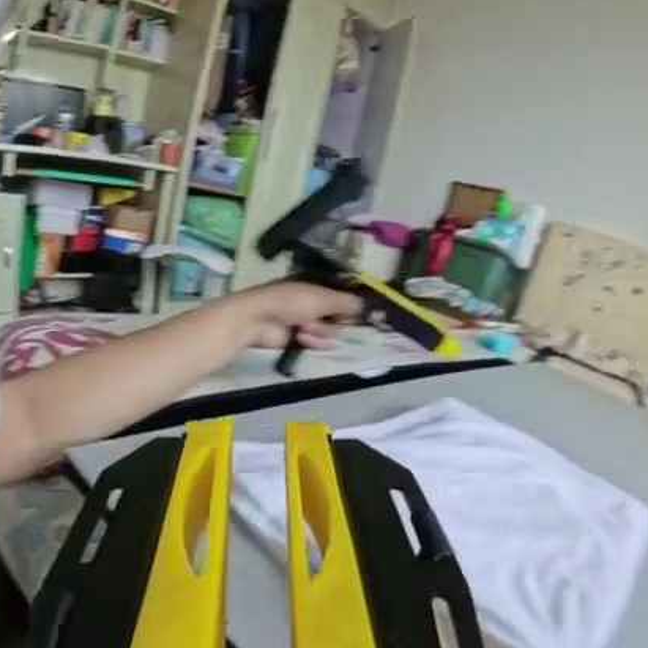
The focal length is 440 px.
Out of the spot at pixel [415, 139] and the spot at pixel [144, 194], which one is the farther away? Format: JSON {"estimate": "spot at pixel [415, 139]"}
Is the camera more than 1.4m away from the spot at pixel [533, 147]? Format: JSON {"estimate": true}
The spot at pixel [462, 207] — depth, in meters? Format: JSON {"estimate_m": 2.81}
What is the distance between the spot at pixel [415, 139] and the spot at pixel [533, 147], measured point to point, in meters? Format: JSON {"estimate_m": 0.83}
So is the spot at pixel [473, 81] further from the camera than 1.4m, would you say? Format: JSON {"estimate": true}
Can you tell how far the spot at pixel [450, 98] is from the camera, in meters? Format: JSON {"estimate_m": 2.91}
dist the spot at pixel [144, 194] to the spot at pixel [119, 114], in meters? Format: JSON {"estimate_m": 0.62}
